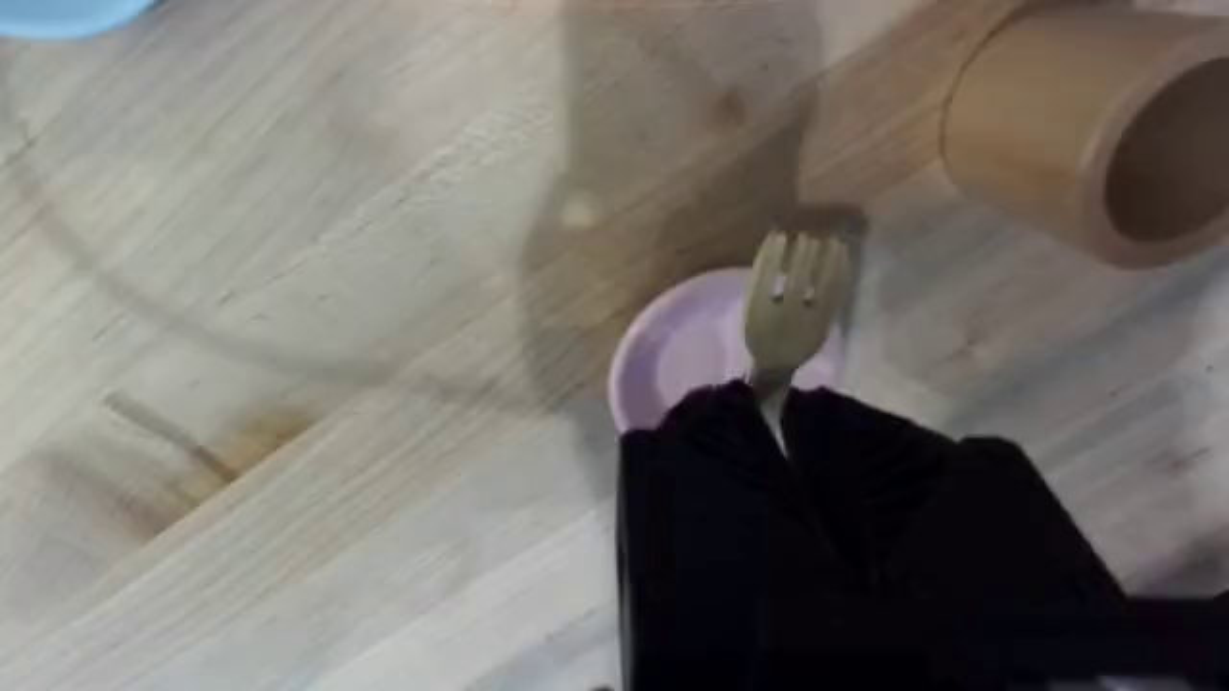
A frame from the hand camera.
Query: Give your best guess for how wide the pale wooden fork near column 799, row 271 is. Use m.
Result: 0.023 m.
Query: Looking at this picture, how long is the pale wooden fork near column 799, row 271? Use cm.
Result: 4.3 cm.
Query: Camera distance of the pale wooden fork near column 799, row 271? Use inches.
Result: 7.3 in.
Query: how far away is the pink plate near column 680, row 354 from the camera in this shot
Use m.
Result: 0.233 m.
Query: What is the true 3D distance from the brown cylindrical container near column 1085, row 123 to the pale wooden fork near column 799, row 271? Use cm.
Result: 7.1 cm.
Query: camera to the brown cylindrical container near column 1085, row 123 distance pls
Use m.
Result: 0.161 m.
